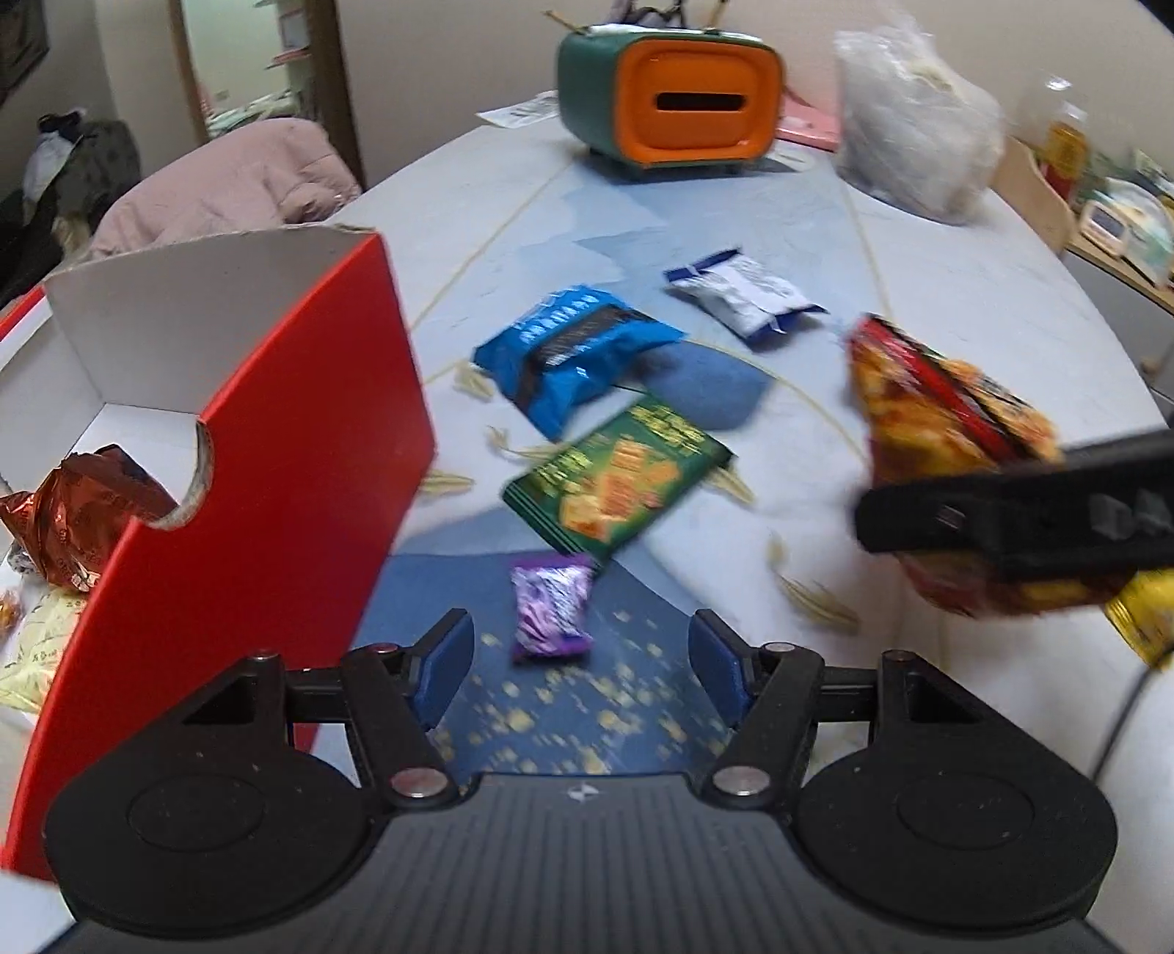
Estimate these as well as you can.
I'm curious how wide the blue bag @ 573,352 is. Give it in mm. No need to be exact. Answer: 52 mm.
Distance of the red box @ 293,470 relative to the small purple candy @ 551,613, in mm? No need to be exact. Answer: 94 mm.
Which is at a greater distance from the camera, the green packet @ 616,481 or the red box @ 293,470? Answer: The green packet.
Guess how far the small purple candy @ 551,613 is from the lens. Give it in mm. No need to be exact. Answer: 180 mm.
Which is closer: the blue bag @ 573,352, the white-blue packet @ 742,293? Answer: The blue bag.
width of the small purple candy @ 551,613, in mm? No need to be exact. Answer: 23 mm.
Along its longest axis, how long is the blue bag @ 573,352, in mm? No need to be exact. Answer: 76 mm.
